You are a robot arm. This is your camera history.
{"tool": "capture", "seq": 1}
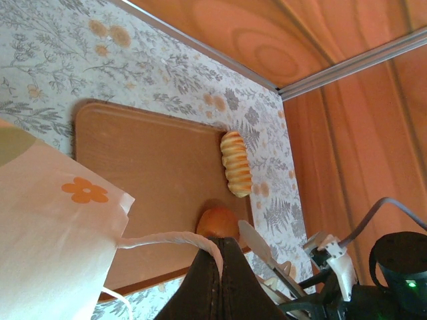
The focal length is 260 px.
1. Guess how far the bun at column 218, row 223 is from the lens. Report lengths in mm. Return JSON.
{"answer_mm": 475}
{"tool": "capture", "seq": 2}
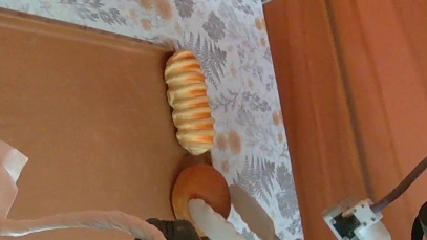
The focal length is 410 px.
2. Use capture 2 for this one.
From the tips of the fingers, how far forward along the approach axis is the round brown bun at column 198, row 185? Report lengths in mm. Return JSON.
{"answer_mm": 349}
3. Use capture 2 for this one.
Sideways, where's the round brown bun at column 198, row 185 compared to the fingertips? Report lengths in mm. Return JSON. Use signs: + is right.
{"right_mm": 47}
